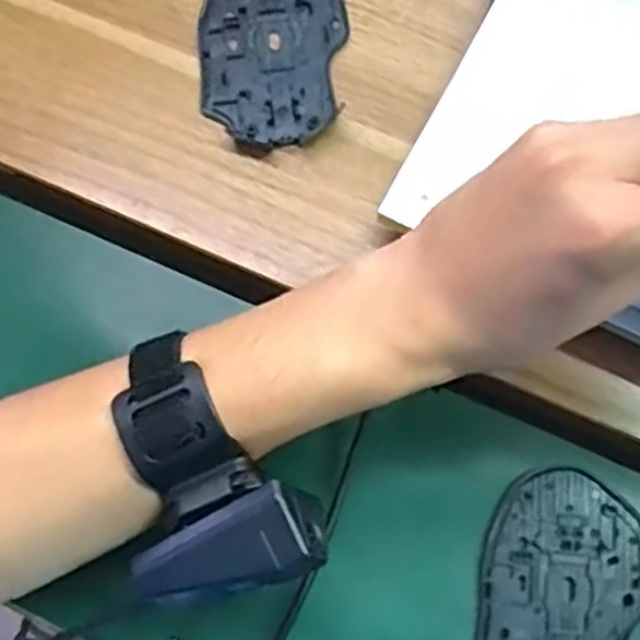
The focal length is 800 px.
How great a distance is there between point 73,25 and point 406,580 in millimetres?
324

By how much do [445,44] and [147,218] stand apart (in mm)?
176

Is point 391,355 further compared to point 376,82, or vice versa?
point 376,82

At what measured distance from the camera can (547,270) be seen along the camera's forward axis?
0.800 feet

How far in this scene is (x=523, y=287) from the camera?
253 mm

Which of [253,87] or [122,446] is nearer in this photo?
[122,446]

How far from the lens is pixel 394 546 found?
369mm

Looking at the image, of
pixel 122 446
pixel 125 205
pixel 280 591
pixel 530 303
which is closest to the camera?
pixel 530 303

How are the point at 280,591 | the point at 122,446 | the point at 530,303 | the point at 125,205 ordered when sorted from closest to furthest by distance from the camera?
the point at 530,303 → the point at 122,446 → the point at 280,591 → the point at 125,205

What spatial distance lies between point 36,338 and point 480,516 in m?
0.239

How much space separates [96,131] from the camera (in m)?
0.407

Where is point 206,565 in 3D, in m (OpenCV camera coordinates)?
(-0.041, 0.088, 0.287)

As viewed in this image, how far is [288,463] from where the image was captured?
14.42 inches

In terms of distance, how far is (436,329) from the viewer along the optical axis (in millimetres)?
274

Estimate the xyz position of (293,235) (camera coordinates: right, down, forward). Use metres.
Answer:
(-0.013, -0.040, 0.383)

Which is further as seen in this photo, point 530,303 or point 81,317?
point 81,317

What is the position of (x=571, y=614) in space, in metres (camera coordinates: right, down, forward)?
(0.112, 0.131, 0.348)

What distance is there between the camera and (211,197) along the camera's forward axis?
39.1 centimetres

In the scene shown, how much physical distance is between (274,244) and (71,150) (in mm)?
115

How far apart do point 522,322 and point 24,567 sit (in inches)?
8.15

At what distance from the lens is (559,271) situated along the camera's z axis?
0.242 metres

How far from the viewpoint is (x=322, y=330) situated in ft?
0.942
